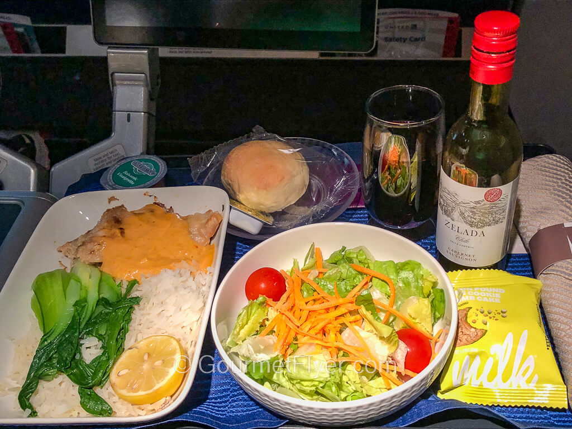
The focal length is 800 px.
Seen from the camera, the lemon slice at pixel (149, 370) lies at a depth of 19.4 inches.
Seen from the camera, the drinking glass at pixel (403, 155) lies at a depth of 22.0 inches.
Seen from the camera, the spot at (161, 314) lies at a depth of 21.3 inches.
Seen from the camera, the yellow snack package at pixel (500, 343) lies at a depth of 19.9 inches.
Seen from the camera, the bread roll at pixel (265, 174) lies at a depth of 23.8 inches.
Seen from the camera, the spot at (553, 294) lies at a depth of 20.7 inches.
